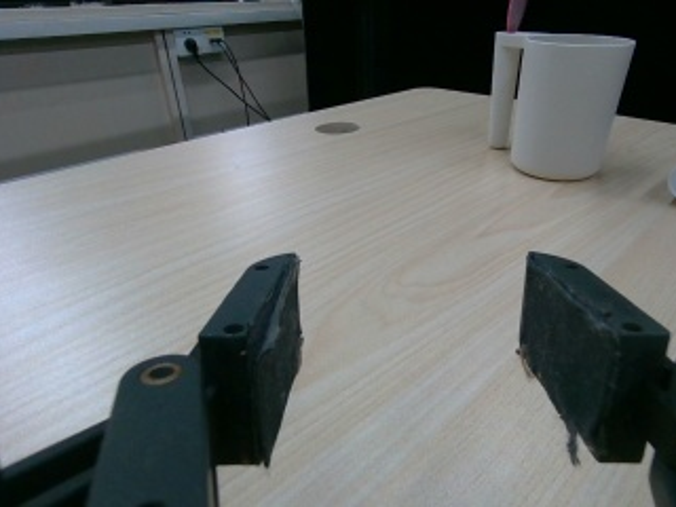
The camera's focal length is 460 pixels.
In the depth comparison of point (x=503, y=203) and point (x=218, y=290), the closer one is point (x=218, y=290).
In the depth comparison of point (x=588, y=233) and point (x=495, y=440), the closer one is point (x=495, y=440).
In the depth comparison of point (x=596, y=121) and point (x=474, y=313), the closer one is point (x=474, y=313).
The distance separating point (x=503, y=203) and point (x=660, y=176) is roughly 144 mm.
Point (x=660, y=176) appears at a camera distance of 340 mm.
